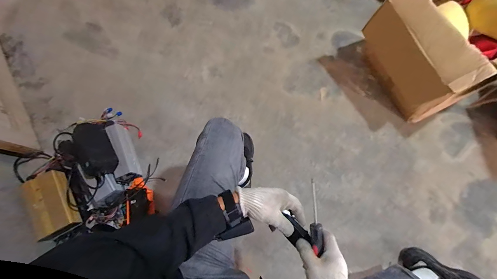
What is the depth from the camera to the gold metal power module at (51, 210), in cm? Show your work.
Edge pixels: (37, 174), (59, 234)
True span across the view ≈ 24.2 cm
Span in pixels = √((59 - 37)² + (234 - 174)²) = 64 px
Focal length ≈ 240 px
Distance from the camera = focal length · true span / span in pixels = 240 · 24.2 / 64 = 90.8 cm
